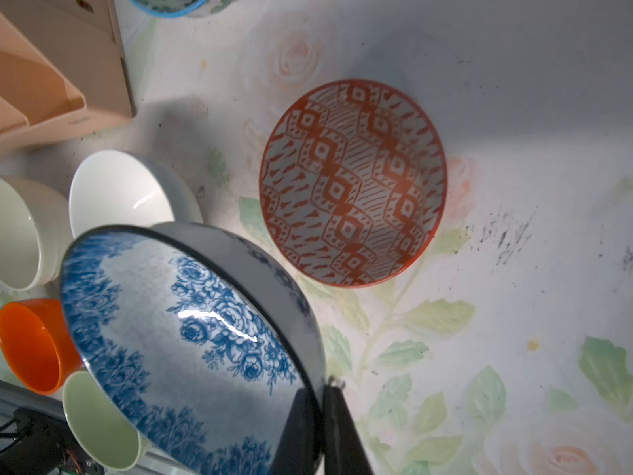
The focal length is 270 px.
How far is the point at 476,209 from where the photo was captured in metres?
0.201

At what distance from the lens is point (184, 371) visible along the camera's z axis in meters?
0.140

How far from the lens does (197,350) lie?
142 mm

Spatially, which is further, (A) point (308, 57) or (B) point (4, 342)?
(B) point (4, 342)

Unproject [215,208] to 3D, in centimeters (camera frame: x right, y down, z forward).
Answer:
(-10.1, -2.7, 26.7)

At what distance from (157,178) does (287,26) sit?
15.4cm

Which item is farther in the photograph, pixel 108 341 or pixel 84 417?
pixel 84 417

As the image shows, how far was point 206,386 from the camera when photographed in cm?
13.9

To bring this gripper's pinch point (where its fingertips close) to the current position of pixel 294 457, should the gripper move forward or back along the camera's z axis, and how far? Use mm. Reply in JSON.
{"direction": "back", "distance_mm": 33}

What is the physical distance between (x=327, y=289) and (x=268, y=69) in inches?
7.30

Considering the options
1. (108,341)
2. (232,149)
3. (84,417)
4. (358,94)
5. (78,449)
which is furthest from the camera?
(78,449)

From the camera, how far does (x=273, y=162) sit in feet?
0.581

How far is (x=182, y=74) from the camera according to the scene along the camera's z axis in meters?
0.254

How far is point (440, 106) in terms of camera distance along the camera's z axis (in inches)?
7.79

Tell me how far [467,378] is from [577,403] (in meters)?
0.076

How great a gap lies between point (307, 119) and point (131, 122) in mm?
224

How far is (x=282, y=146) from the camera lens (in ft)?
0.577

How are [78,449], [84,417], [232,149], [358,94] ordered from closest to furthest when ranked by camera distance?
[358,94], [232,149], [84,417], [78,449]

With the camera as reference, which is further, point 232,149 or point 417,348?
point 232,149

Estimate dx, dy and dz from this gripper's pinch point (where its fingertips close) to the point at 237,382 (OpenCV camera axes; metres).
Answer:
(-0.041, 0.019, 0.046)

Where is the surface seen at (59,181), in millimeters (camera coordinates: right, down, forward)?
(-322, -65, 329)

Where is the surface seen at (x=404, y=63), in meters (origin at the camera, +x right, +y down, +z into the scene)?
(0.064, -0.119, 0.200)

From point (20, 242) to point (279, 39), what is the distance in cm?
37.2

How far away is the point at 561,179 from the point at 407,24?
0.147 meters

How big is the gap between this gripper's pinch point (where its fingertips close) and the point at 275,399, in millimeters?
46

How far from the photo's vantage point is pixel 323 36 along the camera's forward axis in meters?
0.213

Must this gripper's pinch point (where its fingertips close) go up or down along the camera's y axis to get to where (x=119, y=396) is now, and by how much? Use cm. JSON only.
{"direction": "down", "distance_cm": 2.1}
